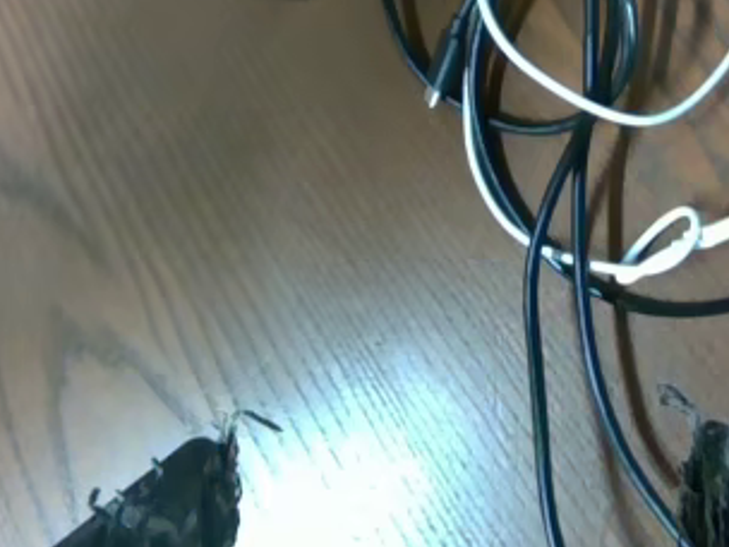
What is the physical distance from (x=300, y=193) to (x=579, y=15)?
0.122 m

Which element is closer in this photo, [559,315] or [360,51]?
[559,315]

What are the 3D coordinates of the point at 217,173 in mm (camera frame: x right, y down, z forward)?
(-58, -40, 315)

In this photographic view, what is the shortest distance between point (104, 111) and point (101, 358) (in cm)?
10.4

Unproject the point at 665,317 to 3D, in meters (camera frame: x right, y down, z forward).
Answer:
(0.098, 0.014, 0.246)

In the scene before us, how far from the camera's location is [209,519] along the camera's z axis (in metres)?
0.089

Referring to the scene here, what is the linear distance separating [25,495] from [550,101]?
0.262 meters

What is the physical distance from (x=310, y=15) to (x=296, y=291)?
0.109 meters

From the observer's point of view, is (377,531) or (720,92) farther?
(377,531)

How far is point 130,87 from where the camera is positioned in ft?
1.097

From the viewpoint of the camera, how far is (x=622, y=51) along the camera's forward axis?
9.75 inches

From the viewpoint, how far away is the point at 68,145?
13.55 inches

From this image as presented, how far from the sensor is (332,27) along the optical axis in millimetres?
301

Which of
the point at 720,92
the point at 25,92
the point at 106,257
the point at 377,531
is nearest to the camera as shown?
the point at 720,92

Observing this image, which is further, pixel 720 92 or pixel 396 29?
pixel 396 29

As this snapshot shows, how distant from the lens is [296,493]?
11.47 inches

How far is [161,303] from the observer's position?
32.0 centimetres

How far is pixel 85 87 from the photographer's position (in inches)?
13.53

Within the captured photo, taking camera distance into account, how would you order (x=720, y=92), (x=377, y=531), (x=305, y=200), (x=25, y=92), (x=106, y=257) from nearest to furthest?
(x=720, y=92)
(x=377, y=531)
(x=305, y=200)
(x=106, y=257)
(x=25, y=92)

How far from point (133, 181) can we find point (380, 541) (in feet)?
0.571

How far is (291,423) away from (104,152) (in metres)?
0.141

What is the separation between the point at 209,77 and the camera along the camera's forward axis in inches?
12.62

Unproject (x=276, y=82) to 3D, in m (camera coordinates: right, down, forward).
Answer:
(-0.034, -0.076, 0.308)
